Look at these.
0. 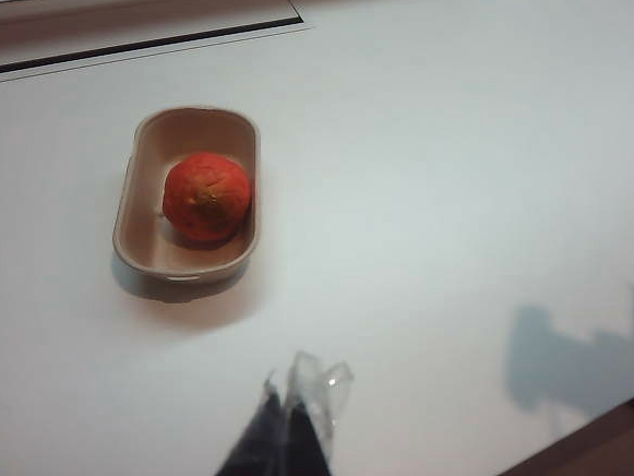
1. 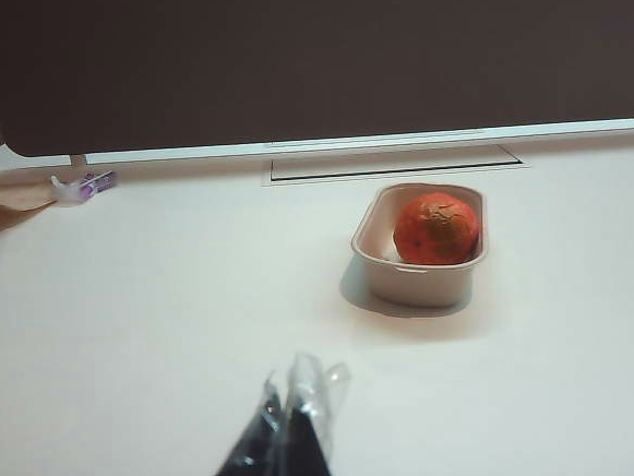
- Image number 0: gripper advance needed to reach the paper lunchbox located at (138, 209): 31 centimeters
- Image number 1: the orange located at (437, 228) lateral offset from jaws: Right by 10 centimeters
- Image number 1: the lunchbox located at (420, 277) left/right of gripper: Right
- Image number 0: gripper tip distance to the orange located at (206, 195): 32 centimeters
